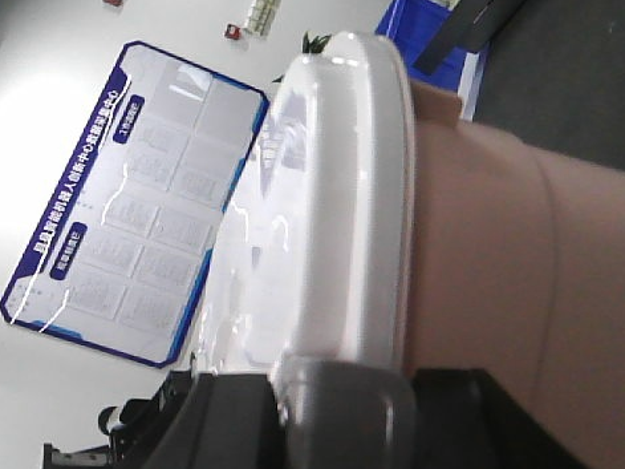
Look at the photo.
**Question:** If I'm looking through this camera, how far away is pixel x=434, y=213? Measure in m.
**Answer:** 0.122 m

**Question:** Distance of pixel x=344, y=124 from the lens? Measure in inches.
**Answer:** 4.7 in

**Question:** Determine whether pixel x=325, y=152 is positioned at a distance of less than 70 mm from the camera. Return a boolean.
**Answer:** false

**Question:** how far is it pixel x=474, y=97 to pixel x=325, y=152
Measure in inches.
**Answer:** 35.5 in

